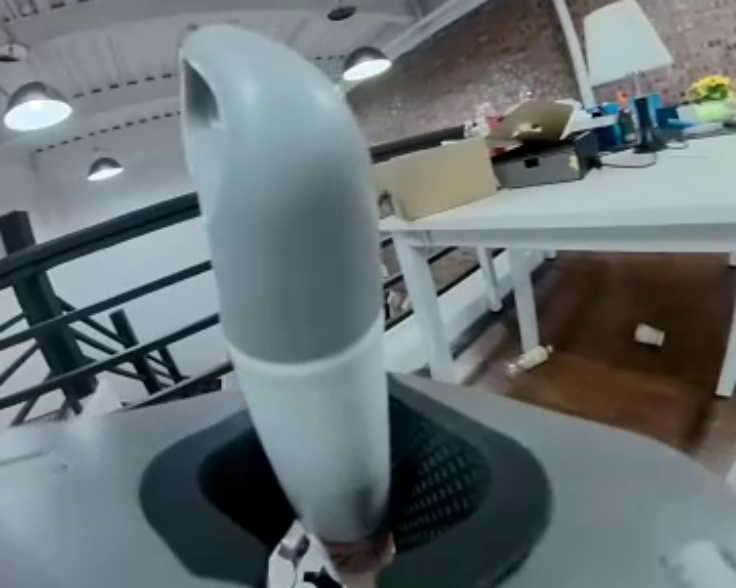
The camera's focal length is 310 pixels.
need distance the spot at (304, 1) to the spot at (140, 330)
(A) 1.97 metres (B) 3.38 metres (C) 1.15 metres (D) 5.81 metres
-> (D) 5.81 metres
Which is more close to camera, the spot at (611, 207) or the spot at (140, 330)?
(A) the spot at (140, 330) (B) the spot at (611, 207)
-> (B) the spot at (611, 207)
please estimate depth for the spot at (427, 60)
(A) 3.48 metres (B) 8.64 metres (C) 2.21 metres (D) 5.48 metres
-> (A) 3.48 metres
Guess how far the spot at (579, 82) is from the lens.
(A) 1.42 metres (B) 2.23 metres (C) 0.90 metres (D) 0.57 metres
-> (B) 2.23 metres
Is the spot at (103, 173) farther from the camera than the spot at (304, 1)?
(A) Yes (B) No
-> (A) Yes
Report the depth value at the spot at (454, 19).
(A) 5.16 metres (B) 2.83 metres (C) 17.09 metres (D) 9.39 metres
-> (B) 2.83 metres
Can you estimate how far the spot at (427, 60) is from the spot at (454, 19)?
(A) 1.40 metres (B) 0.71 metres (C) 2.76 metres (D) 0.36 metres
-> (B) 0.71 metres
